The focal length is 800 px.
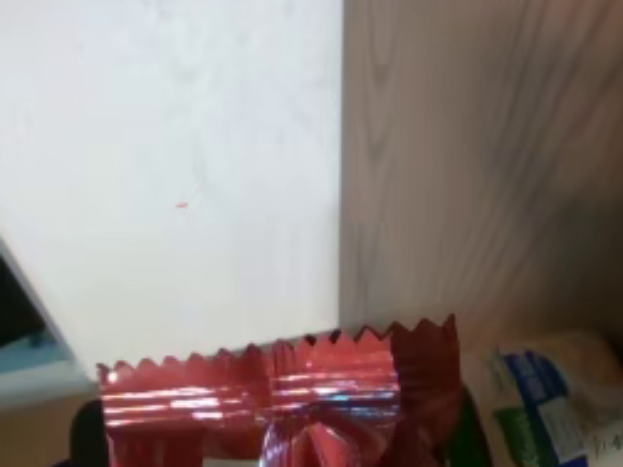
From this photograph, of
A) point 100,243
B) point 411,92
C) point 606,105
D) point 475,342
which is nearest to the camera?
point 606,105

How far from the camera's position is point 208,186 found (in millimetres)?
805

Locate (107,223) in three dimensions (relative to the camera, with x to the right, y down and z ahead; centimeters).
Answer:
(-20.7, -0.9, 81.7)

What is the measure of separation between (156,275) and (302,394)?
833mm

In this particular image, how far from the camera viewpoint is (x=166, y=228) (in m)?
0.85

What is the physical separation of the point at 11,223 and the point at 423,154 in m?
0.46

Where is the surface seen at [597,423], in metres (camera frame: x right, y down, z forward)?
(0.099, 0.066, 0.274)

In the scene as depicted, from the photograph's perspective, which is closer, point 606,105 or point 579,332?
point 606,105

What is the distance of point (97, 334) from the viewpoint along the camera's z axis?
1.00m

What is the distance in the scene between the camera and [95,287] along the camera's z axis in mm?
908

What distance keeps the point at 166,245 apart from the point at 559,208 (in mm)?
610

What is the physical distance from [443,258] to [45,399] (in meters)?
0.75

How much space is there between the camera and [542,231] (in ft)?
1.12

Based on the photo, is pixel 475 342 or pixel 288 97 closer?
pixel 475 342

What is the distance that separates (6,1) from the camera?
0.58m

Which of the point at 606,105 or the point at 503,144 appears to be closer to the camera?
the point at 606,105

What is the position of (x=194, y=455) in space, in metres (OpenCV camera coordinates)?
(-0.016, 0.030, 0.106)

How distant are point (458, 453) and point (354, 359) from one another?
0.608 ft

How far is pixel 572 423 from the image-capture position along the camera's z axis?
0.27m

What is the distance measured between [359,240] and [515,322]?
16.03 inches

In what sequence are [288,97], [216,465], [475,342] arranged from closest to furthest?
[216,465] → [475,342] → [288,97]

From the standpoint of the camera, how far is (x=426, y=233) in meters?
0.54

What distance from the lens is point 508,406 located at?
0.28 meters
